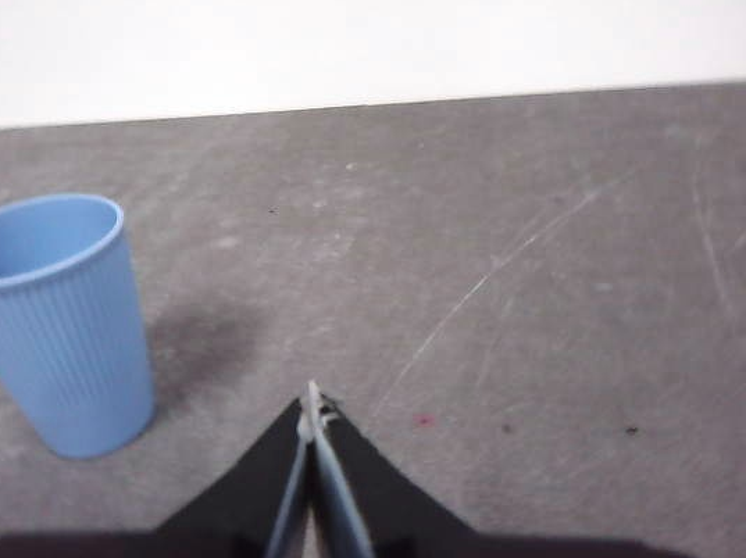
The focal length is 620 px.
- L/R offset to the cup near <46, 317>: 104 millimetres to the left.
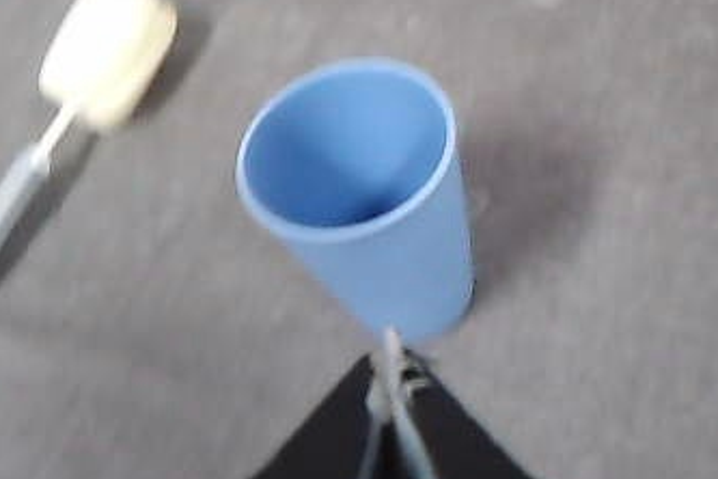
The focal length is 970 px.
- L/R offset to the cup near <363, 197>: 11 millimetres to the left.
